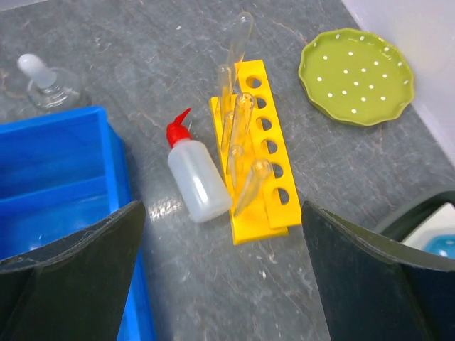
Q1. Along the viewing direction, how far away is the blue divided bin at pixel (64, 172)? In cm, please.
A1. ~41 centimetres

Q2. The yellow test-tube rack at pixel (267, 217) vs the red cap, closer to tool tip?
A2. the yellow test-tube rack

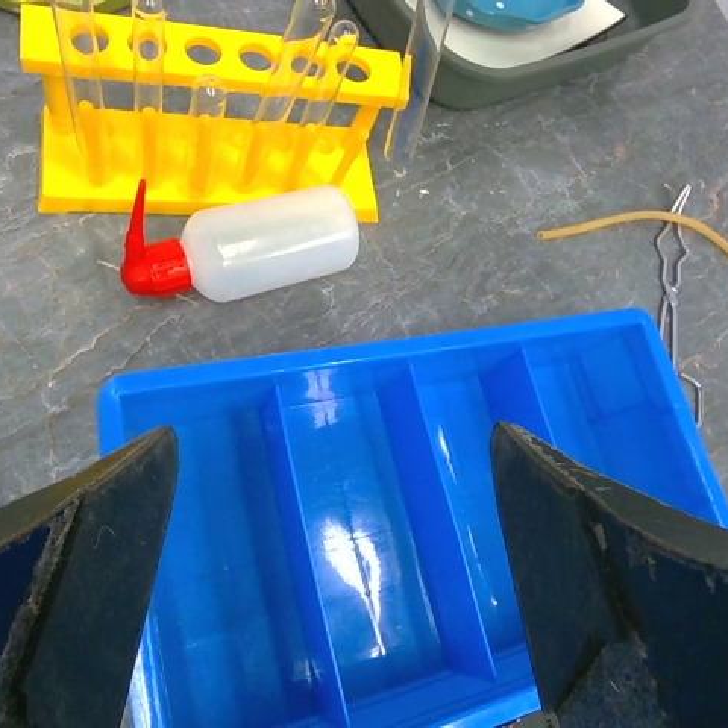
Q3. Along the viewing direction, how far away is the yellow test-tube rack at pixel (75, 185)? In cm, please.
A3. ~38 centimetres

